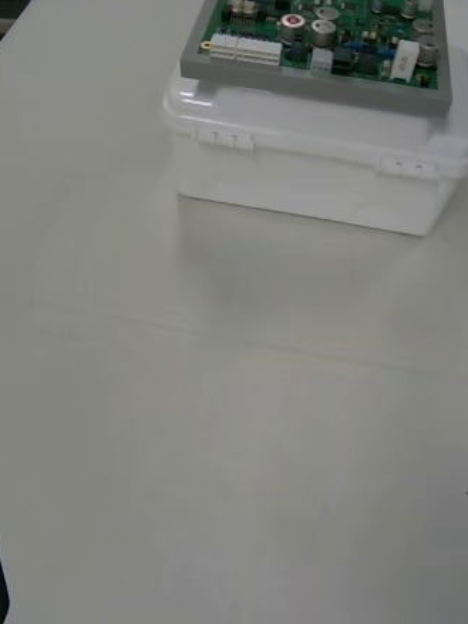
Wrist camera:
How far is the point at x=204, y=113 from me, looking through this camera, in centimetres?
42.5 centimetres
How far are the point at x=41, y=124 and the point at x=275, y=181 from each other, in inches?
10.6 inches
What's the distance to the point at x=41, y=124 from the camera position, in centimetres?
57.5 centimetres
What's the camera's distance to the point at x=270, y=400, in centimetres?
42.0 centimetres
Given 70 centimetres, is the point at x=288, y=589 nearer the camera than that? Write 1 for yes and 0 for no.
1
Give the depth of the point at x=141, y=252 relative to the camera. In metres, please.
0.491 metres
